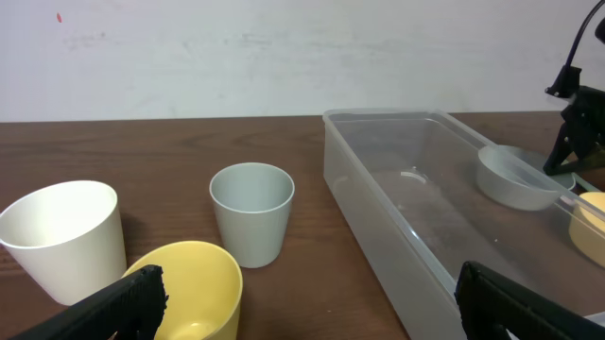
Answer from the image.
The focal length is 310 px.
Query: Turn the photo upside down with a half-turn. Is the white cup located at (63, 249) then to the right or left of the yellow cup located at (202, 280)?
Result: Right.
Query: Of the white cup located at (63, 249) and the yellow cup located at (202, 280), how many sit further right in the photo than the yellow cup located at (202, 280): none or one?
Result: None.
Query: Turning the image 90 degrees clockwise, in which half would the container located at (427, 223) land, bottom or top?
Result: Bottom.
